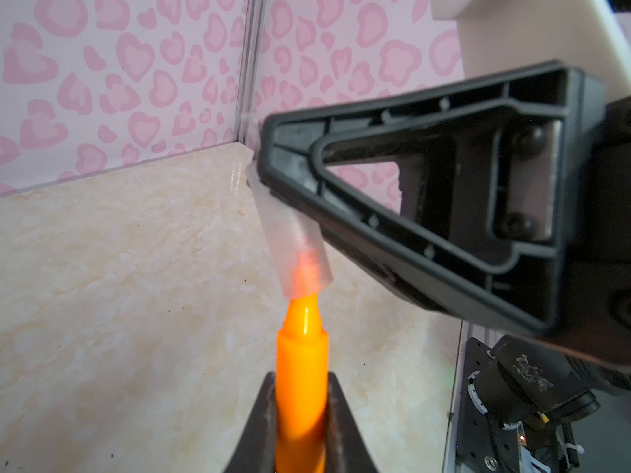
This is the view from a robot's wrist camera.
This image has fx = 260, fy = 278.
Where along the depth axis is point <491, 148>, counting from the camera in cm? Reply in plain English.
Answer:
Point <491, 148> is at a depth of 7.5 cm.
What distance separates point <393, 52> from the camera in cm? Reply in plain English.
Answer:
The depth of point <393, 52> is 56.8 cm.
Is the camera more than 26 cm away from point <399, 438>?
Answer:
Yes
